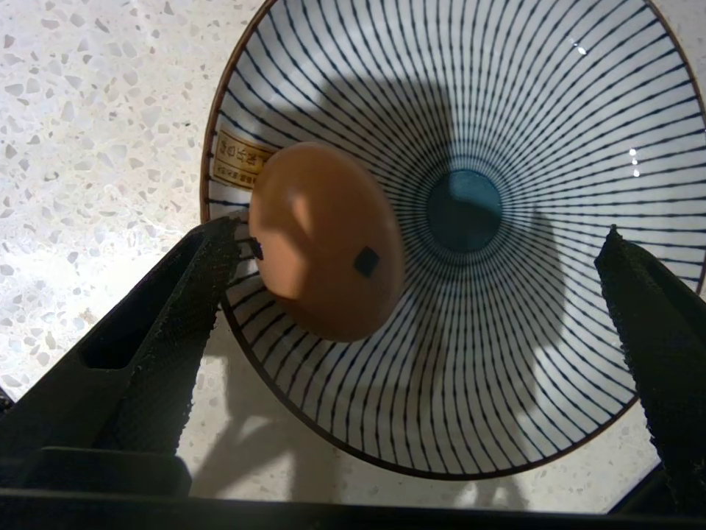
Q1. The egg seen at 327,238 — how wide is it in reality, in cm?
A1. 3.7 cm

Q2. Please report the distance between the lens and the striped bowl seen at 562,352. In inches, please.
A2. 7.1 in

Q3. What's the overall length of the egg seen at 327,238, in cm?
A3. 5.5 cm

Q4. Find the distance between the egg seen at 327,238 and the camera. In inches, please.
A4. 4.6 in

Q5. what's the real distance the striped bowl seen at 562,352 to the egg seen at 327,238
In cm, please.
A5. 11.2 cm

